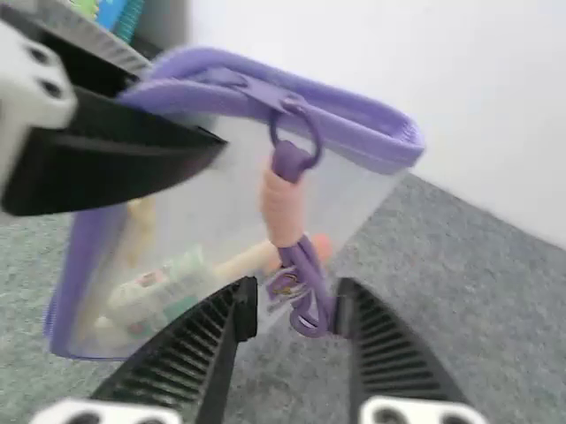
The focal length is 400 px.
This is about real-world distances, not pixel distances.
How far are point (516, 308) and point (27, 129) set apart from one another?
440 millimetres

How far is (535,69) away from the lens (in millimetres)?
408

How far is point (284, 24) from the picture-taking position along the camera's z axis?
53.1 cm

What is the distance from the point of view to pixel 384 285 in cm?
39.6

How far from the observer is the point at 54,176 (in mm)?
90

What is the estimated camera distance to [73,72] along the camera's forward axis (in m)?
0.125

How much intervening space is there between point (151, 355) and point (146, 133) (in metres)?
0.060

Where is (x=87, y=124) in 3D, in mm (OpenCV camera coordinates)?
(-48, -21, 95)

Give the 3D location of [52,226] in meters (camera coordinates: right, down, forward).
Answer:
(-0.229, 0.014, 0.384)

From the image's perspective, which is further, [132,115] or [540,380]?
[540,380]

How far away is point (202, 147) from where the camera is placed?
136 millimetres

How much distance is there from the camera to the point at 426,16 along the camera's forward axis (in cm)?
43.5

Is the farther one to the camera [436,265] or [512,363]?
[436,265]

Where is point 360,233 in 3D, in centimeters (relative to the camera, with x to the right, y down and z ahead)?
(7.6, 2.3, 43.9)

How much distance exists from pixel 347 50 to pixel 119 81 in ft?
1.380

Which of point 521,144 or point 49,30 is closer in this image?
point 49,30

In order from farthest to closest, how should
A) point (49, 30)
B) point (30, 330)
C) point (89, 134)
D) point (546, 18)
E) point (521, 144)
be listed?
point (521, 144) > point (546, 18) > point (30, 330) > point (49, 30) > point (89, 134)

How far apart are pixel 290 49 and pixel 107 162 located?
494 millimetres

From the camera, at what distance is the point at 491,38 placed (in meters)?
0.414

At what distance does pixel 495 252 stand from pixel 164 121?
43.4 centimetres

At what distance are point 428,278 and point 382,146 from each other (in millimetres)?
290

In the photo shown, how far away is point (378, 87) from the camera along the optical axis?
0.503 metres

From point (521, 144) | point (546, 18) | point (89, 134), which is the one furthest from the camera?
point (521, 144)
